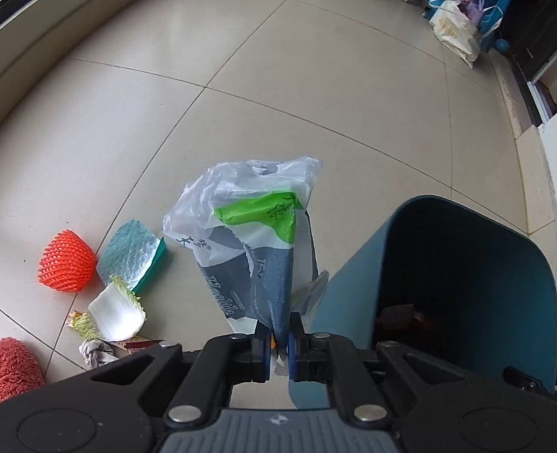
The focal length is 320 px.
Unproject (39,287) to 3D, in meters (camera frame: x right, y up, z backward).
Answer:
(-0.399, -0.094, -0.409)

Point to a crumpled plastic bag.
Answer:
[248, 234]

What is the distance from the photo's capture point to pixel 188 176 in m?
0.541

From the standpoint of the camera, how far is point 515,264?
27.9cm

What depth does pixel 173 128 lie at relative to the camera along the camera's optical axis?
1.913ft

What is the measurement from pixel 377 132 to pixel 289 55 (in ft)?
1.030

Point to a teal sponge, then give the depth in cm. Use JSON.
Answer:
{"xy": [133, 254], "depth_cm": 43.7}

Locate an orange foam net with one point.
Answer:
(66, 268)

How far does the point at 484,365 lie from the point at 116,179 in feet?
2.114

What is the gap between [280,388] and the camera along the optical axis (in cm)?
41.7

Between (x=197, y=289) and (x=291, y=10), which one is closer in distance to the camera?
(x=197, y=289)

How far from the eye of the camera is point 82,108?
0.574 metres

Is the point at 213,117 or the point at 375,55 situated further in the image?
the point at 375,55

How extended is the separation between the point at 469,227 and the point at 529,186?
0.680 meters

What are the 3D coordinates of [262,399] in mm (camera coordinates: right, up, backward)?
(-23, -249, -407)

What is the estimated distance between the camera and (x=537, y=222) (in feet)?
2.028

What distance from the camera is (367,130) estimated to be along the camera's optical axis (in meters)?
0.667

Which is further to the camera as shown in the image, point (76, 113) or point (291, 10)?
point (291, 10)

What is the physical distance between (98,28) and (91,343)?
905 mm

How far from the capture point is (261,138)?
1.983 feet

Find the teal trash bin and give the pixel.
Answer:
(365,284)
